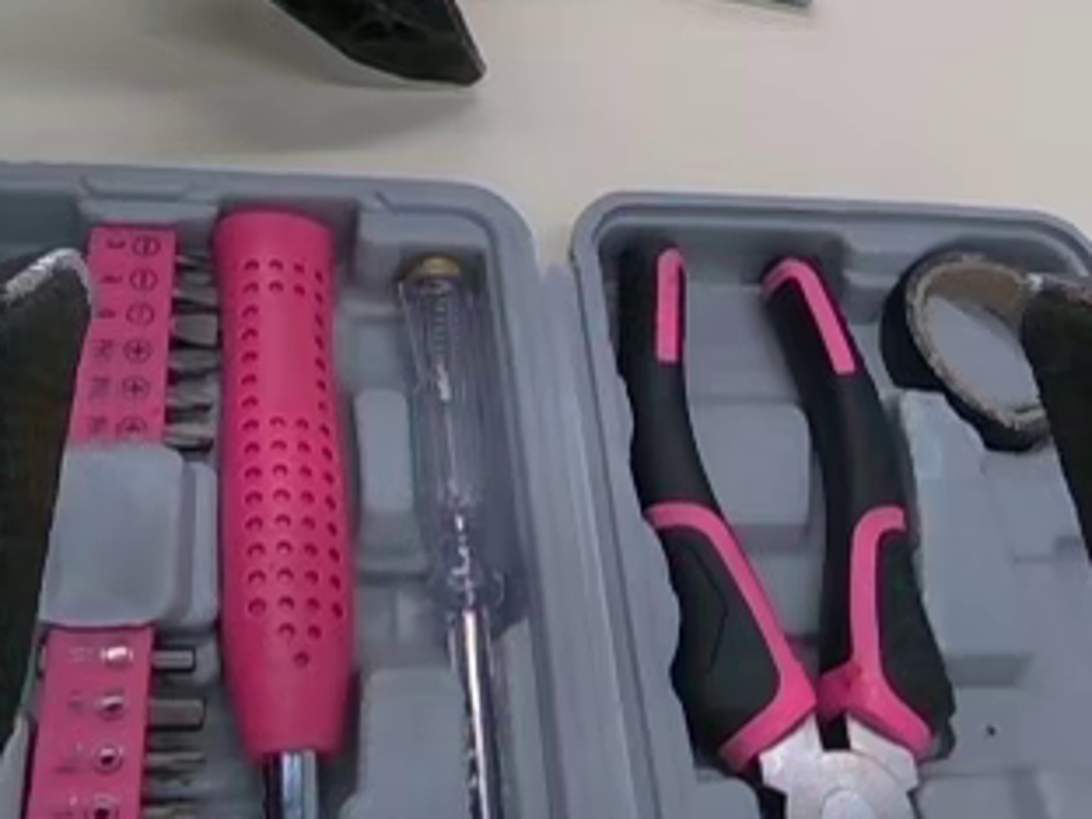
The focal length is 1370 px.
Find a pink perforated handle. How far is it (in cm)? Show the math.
Pixel: (288, 565)
Edges: (222, 487), (345, 484)
Size in pixels = √((345 - 222)² + (487 - 484)²) = 123 px
Physical size ≈ 2.1 cm
Distance = focal length × physical size / size in pixels = 1370 × 2.1 / 123 = 23.4 cm
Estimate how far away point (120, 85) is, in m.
0.299
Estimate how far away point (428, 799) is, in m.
0.210
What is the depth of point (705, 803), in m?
0.215
